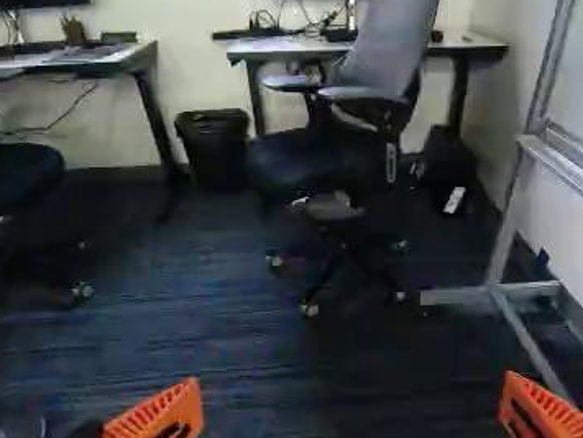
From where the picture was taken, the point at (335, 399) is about one hundred eleven centimetres away.
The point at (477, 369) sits one hundred thirteen centimetres from the camera.
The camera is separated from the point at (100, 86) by two hundred fifty centimetres.
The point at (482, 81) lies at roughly two hundred twelve centimetres from the camera.
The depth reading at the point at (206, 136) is two hundred thirty centimetres.
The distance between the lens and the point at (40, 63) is one hundred eighty-six centimetres.
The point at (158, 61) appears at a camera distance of two hundred thirty-nine centimetres.
